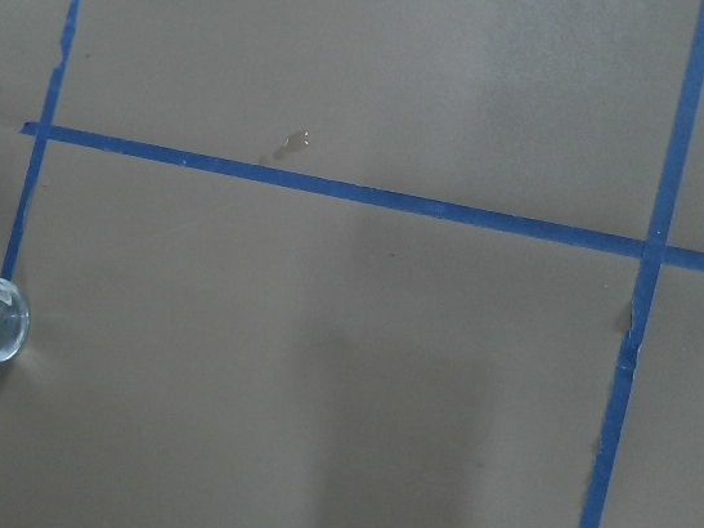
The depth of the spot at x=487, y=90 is thirty-five centimetres.
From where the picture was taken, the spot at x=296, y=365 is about thirty-six centimetres away.
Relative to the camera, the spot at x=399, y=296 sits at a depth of thirty-five centimetres.
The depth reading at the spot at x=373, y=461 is thirty-five centimetres.
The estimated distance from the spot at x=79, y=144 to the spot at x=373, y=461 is twenty-nine centimetres.
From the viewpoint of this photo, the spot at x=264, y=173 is thirty-eight centimetres away.
